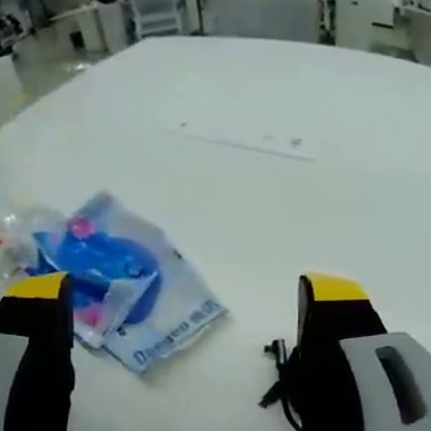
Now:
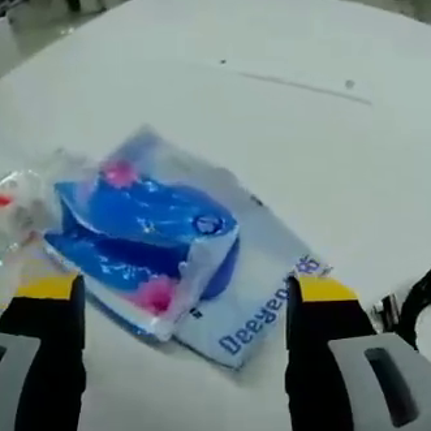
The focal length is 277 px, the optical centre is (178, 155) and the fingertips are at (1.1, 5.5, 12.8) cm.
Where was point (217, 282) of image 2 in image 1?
[138, 312]
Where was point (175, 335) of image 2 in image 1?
[103, 345]
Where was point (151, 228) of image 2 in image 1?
[97, 269]
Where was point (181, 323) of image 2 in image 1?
[107, 337]
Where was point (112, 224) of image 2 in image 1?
[71, 265]
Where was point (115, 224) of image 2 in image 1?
[73, 265]
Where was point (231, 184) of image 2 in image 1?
[160, 240]
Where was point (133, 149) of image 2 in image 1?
[93, 208]
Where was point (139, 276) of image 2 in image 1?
[85, 302]
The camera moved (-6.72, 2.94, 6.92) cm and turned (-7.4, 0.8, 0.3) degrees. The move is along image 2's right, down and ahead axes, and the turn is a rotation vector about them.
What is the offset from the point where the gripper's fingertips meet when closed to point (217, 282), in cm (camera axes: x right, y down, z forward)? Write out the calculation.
Same point in image 1: (138, 312)
Lens distortion: too large to triangulate
Estimated depth ~ 17.8 cm
Right of the camera ~ 2.8 cm
Down from the camera ~ 8.9 cm
Offset = (right, down, depth) - fingertips = (2.8, 8.9, 17.8) - (1.1, 5.5, 12.8) = (1.7, 3.4, 5.0) cm
If I closed now, would that point be between the fingertips? no
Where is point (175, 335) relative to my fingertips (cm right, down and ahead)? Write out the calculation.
Same point in image 1: (103, 345)
Lens distortion: too large to triangulate
Estimated depth ~ 15.5 cm
Right of the camera ~ -0.2 cm
Down from the camera ~ 11.9 cm
Offset = (right, down, depth) - fingertips = (-0.2, 11.9, 15.5) - (1.1, 5.5, 12.8) = (-1.3, 6.4, 2.7) cm
If I closed now, would that point be between the fingertips? no
